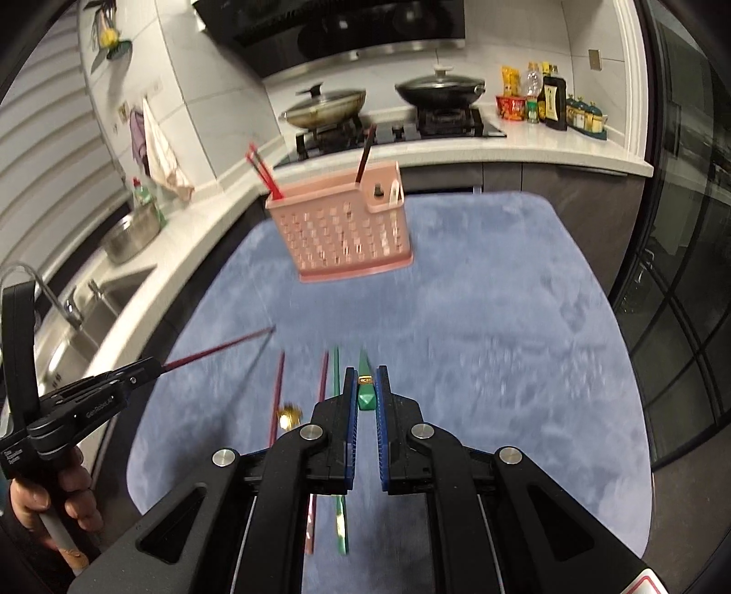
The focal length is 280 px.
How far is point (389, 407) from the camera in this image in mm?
90

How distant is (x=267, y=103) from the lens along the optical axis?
40.24 inches

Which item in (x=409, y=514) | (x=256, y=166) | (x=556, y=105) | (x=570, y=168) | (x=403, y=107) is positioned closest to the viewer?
(x=409, y=514)

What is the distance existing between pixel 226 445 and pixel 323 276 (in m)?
0.29

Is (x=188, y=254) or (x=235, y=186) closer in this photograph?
(x=188, y=254)

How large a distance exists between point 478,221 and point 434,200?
12.2 cm

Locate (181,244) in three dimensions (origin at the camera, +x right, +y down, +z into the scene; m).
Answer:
(-0.471, -0.158, 0.593)

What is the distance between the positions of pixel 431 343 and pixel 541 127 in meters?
1.01

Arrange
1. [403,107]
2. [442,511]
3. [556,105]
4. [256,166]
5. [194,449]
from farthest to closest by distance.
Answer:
[403,107] > [556,105] > [256,166] > [194,449] > [442,511]

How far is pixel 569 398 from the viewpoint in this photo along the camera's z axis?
0.763ft

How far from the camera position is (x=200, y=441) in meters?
0.29

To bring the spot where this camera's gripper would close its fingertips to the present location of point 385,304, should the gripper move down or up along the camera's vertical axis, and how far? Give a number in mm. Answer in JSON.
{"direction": "up", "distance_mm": 40}

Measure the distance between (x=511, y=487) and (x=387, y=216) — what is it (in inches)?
14.19

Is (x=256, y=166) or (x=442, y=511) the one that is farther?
(x=256, y=166)

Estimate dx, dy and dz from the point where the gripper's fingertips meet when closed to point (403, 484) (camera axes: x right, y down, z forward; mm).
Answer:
(8, 9, -67)

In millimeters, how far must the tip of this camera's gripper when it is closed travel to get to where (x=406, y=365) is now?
191

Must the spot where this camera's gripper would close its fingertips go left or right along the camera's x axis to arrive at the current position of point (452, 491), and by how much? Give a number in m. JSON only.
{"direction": "right", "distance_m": 0.018}

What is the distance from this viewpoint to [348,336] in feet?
1.18

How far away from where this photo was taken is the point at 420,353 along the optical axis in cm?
32.0

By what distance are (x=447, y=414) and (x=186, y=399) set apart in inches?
14.18

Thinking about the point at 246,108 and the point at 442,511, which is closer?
the point at 442,511

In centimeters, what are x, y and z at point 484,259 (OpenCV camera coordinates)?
(17.9, -7.3, 40.1)

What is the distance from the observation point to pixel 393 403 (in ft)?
0.30

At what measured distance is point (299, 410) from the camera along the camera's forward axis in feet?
0.97

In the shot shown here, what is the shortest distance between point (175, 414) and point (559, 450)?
19.28 inches

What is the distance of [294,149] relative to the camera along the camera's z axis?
103.5 centimetres

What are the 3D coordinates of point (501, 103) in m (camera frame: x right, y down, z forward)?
(0.529, -0.804, 0.810)
